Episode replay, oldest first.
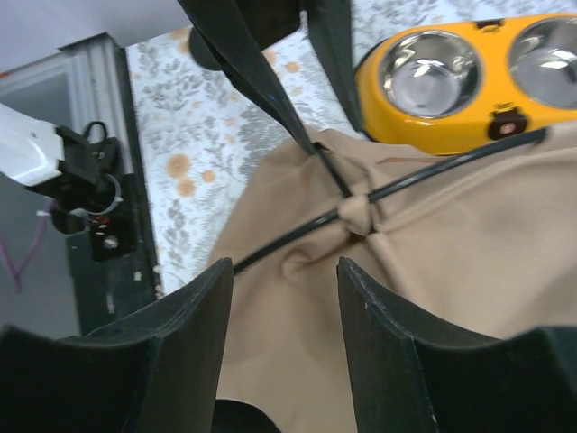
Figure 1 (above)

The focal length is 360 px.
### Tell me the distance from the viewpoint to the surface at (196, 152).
Around 55.4 cm.

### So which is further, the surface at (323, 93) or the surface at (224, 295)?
The surface at (323, 93).

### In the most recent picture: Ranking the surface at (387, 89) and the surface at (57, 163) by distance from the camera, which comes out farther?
The surface at (387, 89).

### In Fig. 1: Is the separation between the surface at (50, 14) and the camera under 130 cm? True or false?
True.

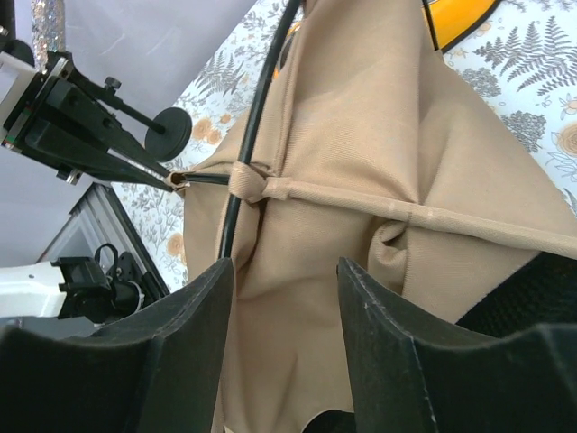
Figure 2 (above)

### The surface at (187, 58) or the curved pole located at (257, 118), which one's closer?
The curved pole located at (257, 118).

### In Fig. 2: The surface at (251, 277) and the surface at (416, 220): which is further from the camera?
The surface at (251, 277).

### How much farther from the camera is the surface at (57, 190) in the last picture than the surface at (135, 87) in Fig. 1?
13.2 cm.

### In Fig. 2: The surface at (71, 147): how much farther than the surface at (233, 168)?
Around 11.5 cm.

